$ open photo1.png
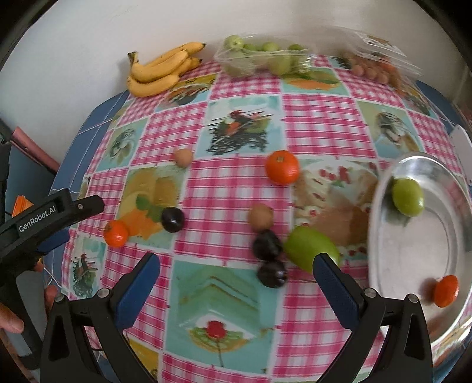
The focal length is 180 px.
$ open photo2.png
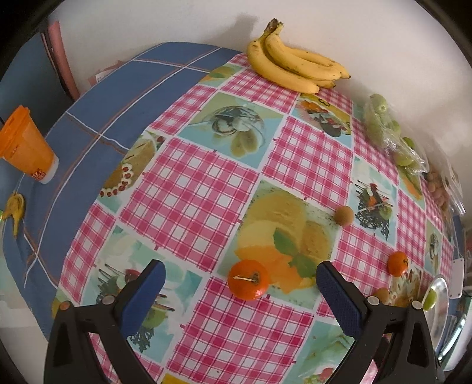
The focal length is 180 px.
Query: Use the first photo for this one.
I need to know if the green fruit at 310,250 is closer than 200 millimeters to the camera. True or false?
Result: True.
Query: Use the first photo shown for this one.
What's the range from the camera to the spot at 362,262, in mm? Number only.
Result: 144
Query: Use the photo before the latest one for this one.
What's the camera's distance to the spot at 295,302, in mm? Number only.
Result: 148
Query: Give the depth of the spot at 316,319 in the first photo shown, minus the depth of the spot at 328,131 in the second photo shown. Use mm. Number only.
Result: -125
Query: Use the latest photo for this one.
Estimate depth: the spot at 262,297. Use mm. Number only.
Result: 169
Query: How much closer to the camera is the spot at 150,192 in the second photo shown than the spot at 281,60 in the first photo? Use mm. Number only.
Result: 43
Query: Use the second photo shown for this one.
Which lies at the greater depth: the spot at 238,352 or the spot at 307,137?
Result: spot at 307,137
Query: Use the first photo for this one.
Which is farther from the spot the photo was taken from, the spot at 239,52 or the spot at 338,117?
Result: spot at 239,52
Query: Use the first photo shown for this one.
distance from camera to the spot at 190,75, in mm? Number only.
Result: 354
